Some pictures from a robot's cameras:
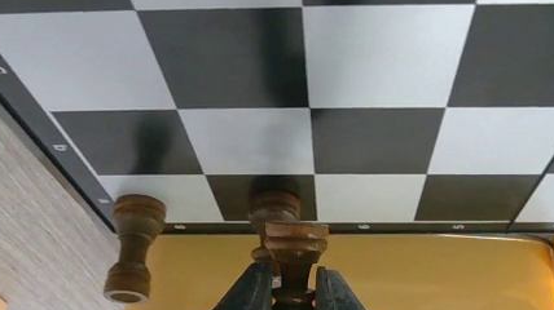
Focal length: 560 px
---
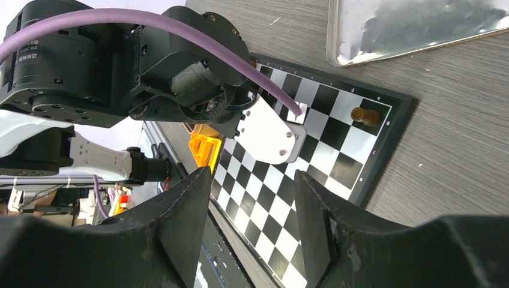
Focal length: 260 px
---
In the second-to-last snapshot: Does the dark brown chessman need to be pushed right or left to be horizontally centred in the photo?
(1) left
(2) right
2
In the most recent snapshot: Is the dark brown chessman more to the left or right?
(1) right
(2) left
1
